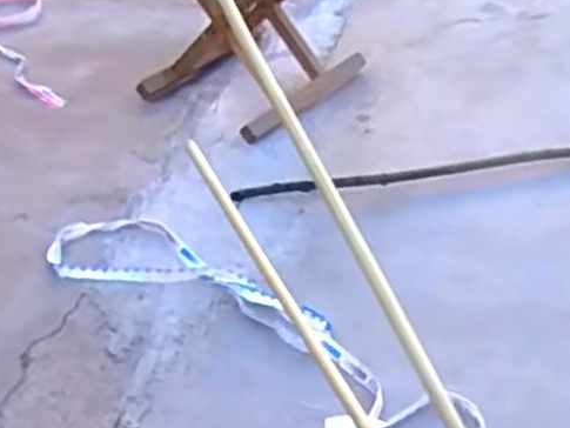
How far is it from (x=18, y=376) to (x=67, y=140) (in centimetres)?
50.0

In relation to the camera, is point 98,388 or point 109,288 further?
point 109,288

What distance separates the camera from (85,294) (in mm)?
1120

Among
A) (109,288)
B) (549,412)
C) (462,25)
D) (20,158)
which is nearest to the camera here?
(549,412)

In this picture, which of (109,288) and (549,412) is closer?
(549,412)

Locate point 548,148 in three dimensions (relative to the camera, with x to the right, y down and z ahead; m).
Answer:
(0.389, -0.097, 1.291)

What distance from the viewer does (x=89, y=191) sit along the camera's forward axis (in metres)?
1.31

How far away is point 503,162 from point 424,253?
9.98 inches

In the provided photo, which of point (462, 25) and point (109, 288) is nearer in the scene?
point (109, 288)

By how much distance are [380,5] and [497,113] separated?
40.3cm

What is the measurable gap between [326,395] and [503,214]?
0.37m

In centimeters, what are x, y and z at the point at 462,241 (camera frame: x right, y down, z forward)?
(22.8, 3.5, 112.4)

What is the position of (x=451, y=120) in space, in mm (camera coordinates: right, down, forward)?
(261, -146, 1366)

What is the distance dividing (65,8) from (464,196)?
3.065 ft

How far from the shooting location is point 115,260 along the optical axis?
3.839 ft

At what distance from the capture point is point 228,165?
1.31m

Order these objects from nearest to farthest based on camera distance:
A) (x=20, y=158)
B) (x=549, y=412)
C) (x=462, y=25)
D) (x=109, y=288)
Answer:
(x=549, y=412) < (x=109, y=288) < (x=20, y=158) < (x=462, y=25)

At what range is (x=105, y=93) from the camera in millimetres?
1528

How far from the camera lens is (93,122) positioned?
144.9cm

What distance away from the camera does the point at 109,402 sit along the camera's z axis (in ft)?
3.26

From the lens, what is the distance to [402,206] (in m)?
1.19

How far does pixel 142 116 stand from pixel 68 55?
0.28 meters

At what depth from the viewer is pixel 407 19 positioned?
159.8 centimetres
